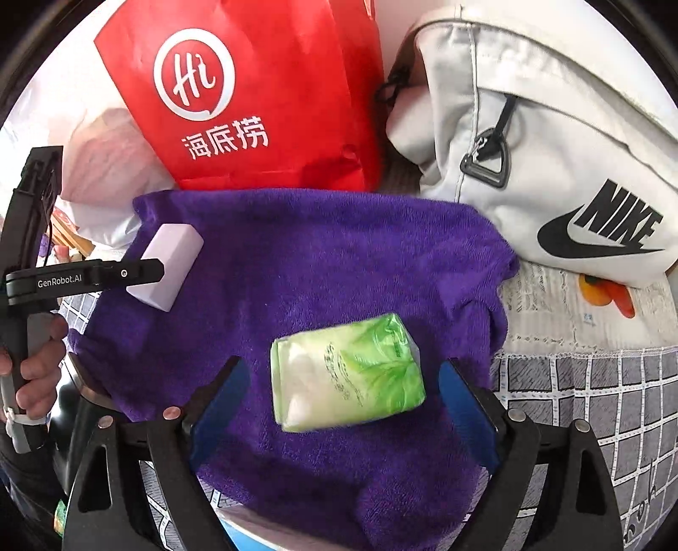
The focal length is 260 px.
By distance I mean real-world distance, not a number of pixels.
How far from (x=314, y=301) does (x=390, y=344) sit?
0.068 m

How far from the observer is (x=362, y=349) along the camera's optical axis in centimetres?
13.3

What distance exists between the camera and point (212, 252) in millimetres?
222

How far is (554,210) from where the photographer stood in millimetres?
123

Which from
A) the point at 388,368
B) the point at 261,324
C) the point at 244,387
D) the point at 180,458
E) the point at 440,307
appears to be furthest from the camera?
the point at 261,324

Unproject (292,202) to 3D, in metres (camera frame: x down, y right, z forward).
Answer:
(-0.070, -0.042, 0.200)

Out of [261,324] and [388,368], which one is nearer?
[388,368]

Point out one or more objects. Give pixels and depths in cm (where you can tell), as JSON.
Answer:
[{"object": "green tissue pack", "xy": [348, 372], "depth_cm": 12.6}, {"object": "grey Nike bag", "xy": [551, 161], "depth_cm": 10.6}, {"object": "checked grey blanket", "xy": [593, 403]}]

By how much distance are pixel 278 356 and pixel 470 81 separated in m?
0.200

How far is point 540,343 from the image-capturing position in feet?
0.457

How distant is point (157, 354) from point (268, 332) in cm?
11.0

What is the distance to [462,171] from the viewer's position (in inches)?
5.78

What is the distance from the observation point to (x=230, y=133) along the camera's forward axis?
16.6 centimetres

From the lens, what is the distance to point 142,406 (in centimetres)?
13.6

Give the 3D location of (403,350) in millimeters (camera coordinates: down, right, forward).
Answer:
(32, 31, 131)

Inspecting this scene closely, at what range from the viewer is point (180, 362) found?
0.169 m

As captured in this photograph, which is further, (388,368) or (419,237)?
(419,237)
